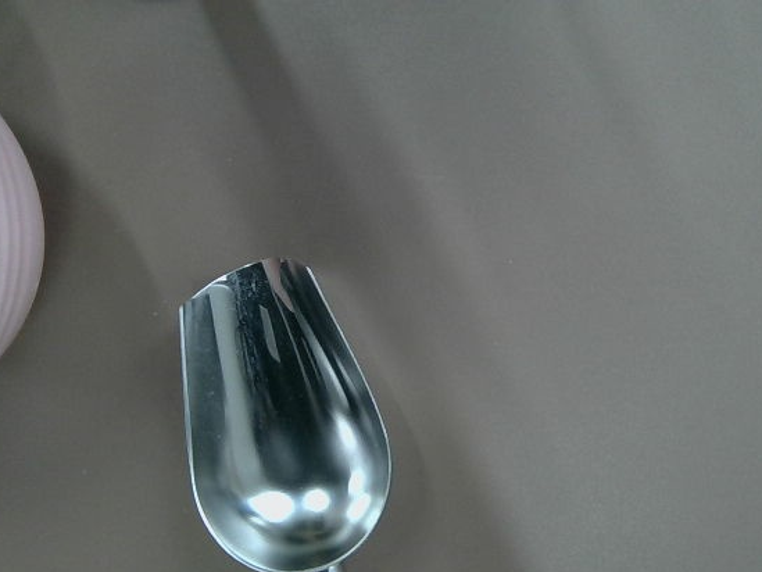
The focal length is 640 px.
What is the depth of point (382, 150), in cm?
30.6
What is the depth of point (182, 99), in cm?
31.8
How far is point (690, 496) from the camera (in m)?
0.304
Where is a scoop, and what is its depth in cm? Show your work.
Location: (286, 438)
Edges: (191, 478), (390, 453)
Apparent size = sqrt((390 - 191)^2 + (478 - 453)^2) = 201 px
Real size ≈ 9.6 cm
Distance = focal length * real size / apparent size = 640 * 9.6 / 201 = 30.6 cm
